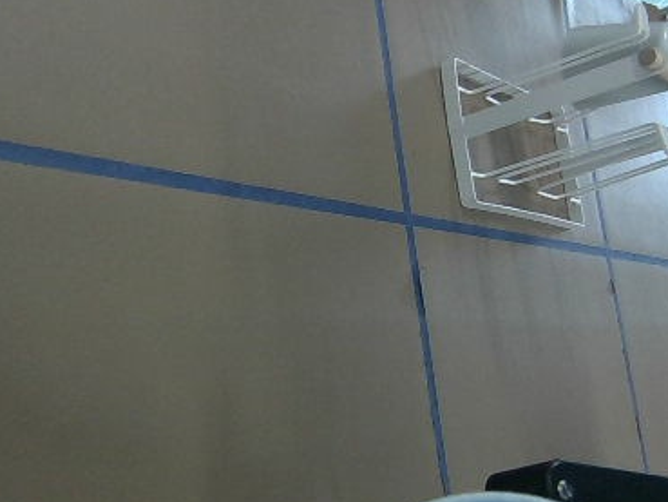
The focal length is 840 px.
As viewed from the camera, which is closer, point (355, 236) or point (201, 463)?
point (201, 463)

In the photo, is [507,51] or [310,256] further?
[507,51]

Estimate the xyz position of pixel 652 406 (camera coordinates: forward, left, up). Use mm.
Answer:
(991, -358, -177)

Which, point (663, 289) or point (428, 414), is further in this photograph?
point (663, 289)

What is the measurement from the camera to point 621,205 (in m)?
1.051

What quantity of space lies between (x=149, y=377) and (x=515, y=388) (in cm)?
40.3

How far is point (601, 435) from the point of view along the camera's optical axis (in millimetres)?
863

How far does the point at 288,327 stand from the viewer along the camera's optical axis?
0.525 meters

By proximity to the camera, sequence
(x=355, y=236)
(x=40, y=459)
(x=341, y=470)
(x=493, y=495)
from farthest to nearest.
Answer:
(x=355, y=236), (x=341, y=470), (x=40, y=459), (x=493, y=495)

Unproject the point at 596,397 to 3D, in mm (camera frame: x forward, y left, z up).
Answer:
(875, -262, -148)

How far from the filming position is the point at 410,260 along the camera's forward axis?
25.75 inches

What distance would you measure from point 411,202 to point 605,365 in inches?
14.14

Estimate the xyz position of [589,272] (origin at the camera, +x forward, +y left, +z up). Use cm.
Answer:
(92.7, -26.9, -2.3)

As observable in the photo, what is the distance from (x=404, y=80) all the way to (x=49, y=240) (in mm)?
386

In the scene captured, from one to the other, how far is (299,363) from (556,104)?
32.1cm

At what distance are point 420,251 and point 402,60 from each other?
0.533 feet

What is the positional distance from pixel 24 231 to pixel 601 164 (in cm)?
54.1

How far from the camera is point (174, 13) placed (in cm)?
50.3

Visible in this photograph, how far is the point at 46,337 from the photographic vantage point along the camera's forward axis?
1.267 ft

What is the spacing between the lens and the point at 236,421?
47.2cm

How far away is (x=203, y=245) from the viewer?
48.1 centimetres

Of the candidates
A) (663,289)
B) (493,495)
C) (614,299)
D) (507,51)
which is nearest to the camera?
(493,495)

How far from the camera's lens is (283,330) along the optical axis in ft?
1.710
